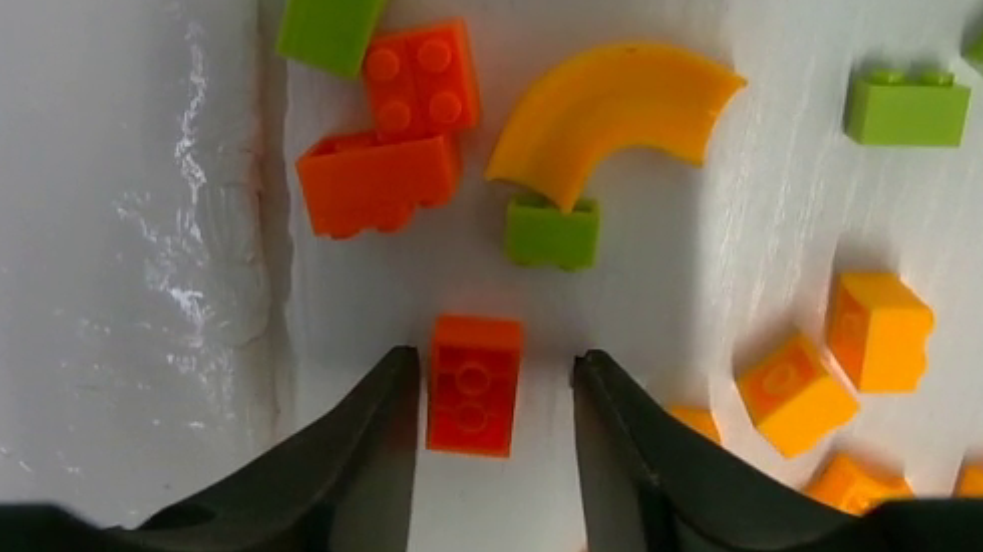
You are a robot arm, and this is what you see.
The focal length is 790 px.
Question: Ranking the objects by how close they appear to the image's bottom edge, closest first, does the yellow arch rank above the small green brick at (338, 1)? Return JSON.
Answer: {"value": "yes"}

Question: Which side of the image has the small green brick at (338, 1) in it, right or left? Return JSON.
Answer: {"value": "left"}

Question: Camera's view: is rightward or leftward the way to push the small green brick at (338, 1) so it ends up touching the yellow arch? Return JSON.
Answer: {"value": "rightward"}

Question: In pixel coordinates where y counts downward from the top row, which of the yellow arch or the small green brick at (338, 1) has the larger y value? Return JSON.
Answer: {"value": "the yellow arch"}

